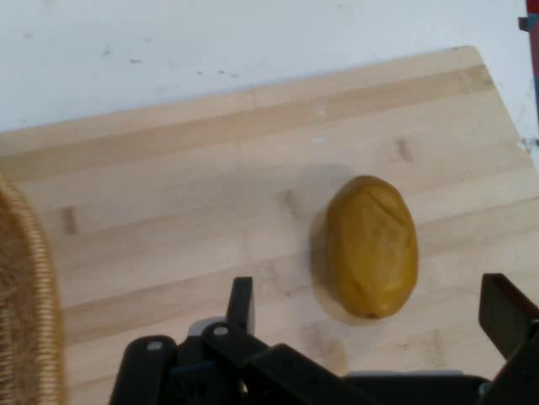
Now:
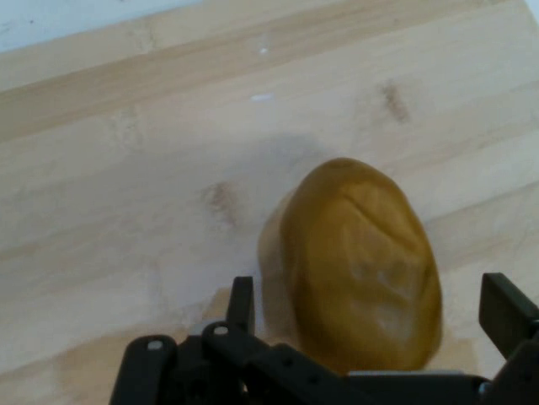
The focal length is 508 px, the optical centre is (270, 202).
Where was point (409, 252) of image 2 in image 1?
[400, 226]
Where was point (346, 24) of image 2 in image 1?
[376, 99]
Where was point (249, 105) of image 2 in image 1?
[310, 144]
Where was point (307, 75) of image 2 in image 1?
[349, 129]
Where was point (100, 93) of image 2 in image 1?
[219, 131]
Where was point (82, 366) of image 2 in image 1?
[199, 287]
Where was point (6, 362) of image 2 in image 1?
[154, 280]
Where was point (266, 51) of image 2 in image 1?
[324, 112]
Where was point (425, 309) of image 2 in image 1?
[407, 257]
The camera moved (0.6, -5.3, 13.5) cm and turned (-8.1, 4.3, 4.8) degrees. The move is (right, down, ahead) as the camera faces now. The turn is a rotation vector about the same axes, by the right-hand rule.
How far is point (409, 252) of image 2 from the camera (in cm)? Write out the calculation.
Same point in image 1: (400, 226)
Lens distortion: small
Without the rotation = (400, 226) rotated by (8.1, -4.3, -4.8) degrees = (359, 145)
Parallax in y = 145 − 252 = -107 px
Pixels from centre = 145 − 202 = -57 px
Depth = (focal length × move down − pixels from centre × move ahead) / parallax = (508 × (-5.3) − (-57) × 13.5) / (-107) = (-2692.4 − (-769.5)) / (-107) = -1922.9 / (-107) = 18.0 cm
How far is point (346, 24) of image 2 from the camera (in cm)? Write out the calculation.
Same point in image 1: (376, 99)
Lens distortion: small
Without the rotation = (376, 99) rotated by (8.1, -4.3, -4.8) degrees = (328, 16)
Parallax in x = 328 − 346 = -18 px
Pixels from centre = 328 − 270 = 58 px
Depth = (focal length × move right − pixels from centre × move ahead) / parallax = (508 × 0.6 − 58 × 13.5) / (-18) = (304.8 − 783) / (-18) = -478.2 / (-18) = 26.6 cm
